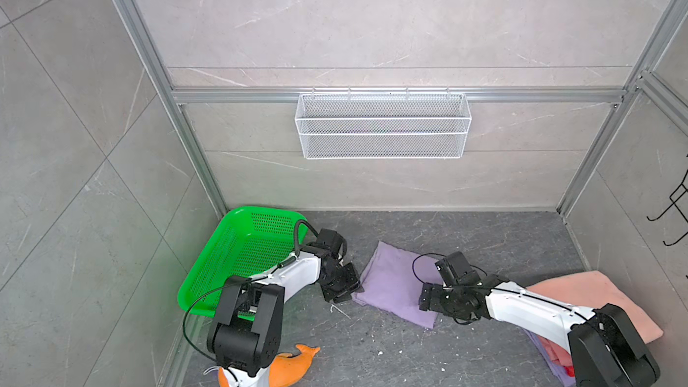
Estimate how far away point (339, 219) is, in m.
1.210
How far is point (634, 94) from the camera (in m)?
0.917
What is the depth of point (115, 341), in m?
0.762
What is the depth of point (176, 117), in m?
0.952
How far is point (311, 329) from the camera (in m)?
0.953
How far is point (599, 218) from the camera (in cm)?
110.7
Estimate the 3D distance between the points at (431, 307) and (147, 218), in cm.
72.1
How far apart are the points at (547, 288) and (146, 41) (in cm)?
114.5
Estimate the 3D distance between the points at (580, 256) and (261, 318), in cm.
106.0
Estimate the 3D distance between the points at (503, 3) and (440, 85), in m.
0.217
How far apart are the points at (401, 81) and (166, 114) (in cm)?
62.8
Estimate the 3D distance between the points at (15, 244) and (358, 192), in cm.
85.3
